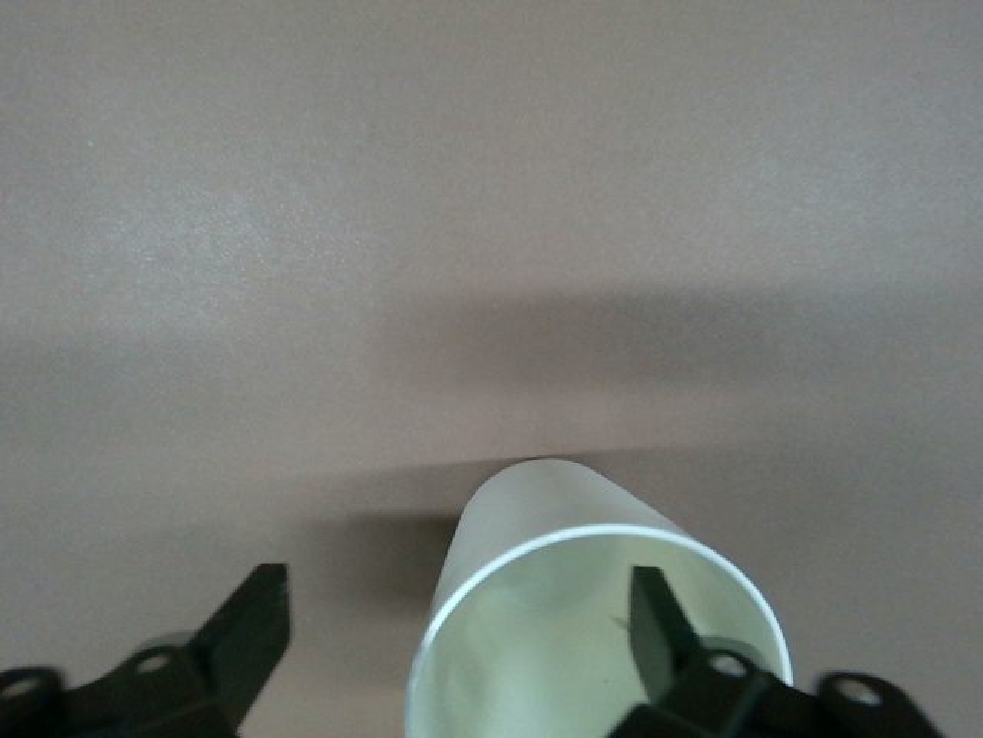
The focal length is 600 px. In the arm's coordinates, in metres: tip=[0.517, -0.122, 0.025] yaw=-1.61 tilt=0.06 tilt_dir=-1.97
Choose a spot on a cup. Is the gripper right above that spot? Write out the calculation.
Cup: pixel (536, 525)
Where the gripper would land: (458, 601)
Error right in the image ≈ 0.018 m
Error up in the image ≈ 0.036 m
Image right, in the arm's axes = (cos(yaw), sin(yaw)) = (cos(-1.61), sin(-1.61)) = (-0.039, -0.999)
Image up, in the arm's axes = (-sin(yaw), cos(yaw)) = (0.999, -0.039)
Move = error right * image right + error up * image up = 0.018 * (-0.039, -0.999) + 0.036 * (0.999, -0.039) = (0.035, -0.019) m
New position = tip + move = (0.517, -0.122) + (0.035, -0.019) = (0.552, -0.141) m
Distance to move = sqrt(0.035^2 + (-0.019)^2) = 0.040 m
Lined up (within 0.02 m)? 0.040 >= 0.02, so no
